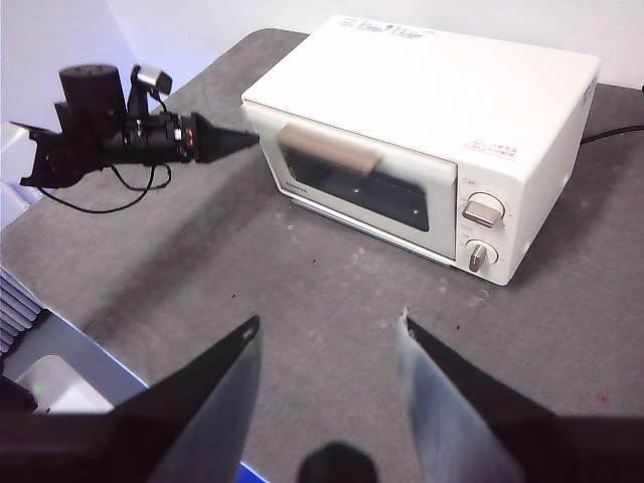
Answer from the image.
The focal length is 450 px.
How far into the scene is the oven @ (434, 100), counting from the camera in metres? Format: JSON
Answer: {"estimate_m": 0.489}
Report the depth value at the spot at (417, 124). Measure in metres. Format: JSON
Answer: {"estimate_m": 0.468}
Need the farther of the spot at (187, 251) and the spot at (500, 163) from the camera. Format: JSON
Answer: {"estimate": "spot at (187, 251)"}
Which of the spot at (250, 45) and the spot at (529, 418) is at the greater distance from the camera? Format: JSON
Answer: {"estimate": "spot at (250, 45)"}
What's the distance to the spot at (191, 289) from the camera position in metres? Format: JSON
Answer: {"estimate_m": 0.649}
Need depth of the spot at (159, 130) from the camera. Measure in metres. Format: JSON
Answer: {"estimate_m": 0.528}
